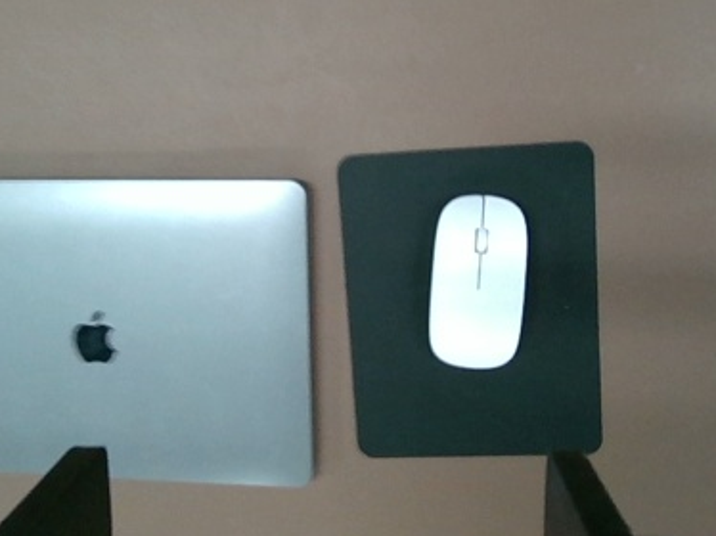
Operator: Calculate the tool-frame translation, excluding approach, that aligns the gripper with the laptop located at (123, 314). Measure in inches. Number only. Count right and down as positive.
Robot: -6.4, 1.6
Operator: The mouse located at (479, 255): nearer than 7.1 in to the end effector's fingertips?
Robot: No
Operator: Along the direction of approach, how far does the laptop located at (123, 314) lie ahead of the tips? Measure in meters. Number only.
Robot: 0.340
